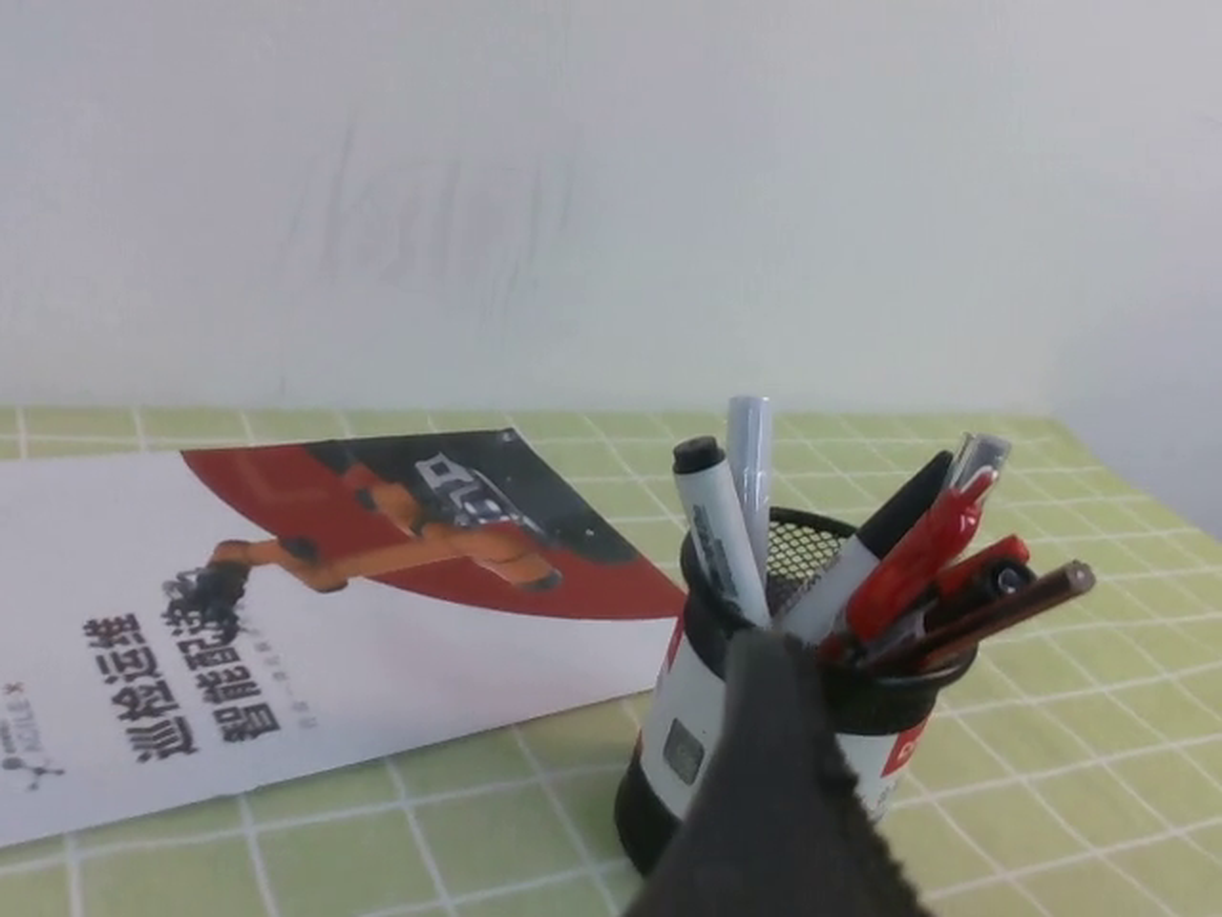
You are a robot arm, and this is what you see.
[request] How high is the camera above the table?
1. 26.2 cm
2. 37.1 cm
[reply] 1
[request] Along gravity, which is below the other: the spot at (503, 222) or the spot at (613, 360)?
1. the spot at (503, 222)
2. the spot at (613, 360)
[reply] 2
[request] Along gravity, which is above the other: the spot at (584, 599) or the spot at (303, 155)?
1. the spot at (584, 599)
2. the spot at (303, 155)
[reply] 2
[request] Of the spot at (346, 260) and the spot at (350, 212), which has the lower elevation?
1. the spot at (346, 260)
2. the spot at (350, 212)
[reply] 1
